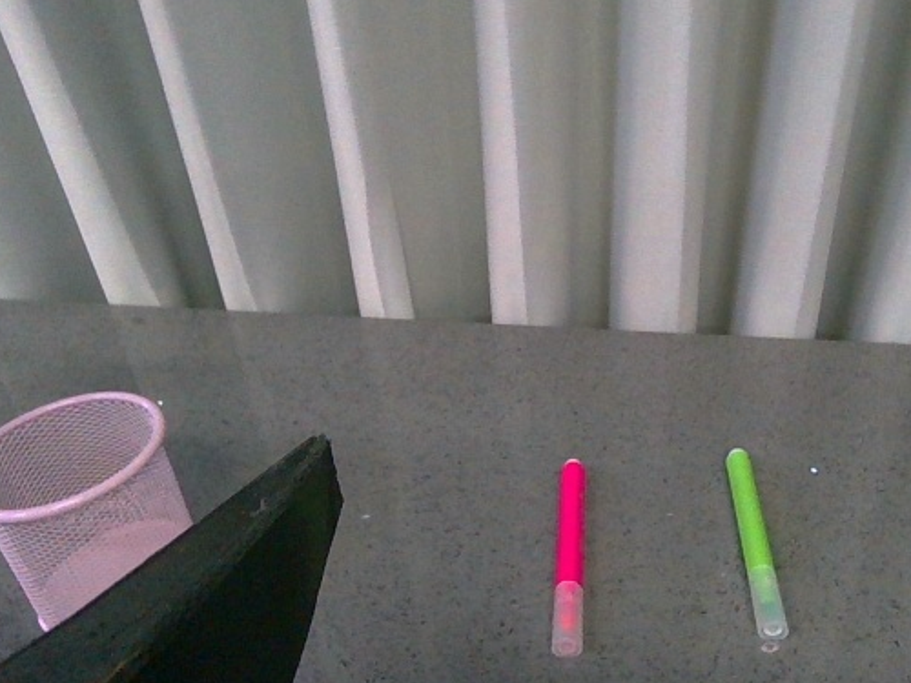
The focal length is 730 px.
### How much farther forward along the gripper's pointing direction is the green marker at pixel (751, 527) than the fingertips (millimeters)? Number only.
229

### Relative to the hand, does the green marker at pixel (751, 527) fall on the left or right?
right

